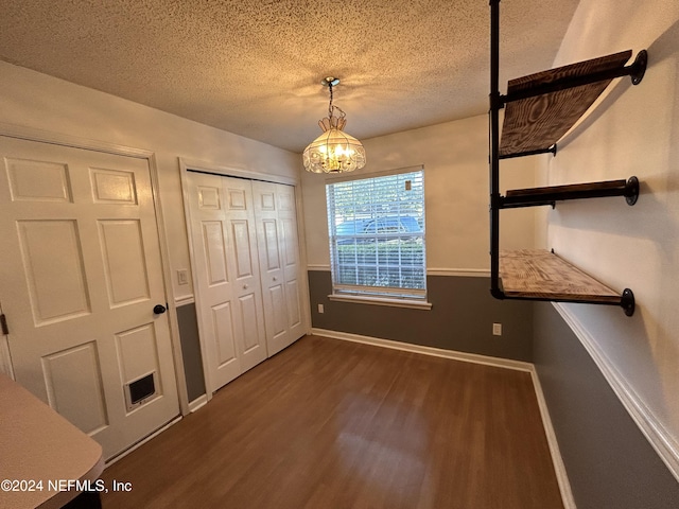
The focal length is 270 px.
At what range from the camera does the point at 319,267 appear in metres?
3.48

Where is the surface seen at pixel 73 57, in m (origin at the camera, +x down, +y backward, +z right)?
(-1.01, -1.37, -1.37)

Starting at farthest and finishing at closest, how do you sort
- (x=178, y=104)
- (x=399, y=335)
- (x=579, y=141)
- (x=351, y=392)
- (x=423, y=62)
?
(x=399, y=335)
(x=351, y=392)
(x=178, y=104)
(x=423, y=62)
(x=579, y=141)

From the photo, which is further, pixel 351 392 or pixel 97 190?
pixel 351 392

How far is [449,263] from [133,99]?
293cm

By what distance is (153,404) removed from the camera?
1.97m

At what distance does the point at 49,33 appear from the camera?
1.20 metres

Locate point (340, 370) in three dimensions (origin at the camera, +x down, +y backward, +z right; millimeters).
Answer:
(1169, -2682, 5)

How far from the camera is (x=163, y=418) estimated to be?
6.64ft

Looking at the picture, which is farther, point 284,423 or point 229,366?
point 229,366

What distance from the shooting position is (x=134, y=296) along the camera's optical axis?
1.88 metres

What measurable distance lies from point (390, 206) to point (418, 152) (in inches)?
24.0

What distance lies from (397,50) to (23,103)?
79.8 inches

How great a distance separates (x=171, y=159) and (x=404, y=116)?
78.2 inches

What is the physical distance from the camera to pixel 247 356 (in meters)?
2.75

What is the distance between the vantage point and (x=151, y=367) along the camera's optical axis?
6.46ft

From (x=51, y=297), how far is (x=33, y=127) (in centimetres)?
94

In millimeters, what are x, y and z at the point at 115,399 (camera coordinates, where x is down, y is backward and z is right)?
(956, -1761, -1482)

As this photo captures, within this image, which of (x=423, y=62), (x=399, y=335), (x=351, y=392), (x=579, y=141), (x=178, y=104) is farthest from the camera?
(x=399, y=335)

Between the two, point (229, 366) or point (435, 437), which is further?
point (229, 366)

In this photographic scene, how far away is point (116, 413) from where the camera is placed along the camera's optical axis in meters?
1.76

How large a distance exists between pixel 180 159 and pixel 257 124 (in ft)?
2.35

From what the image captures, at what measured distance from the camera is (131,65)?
1.46 metres
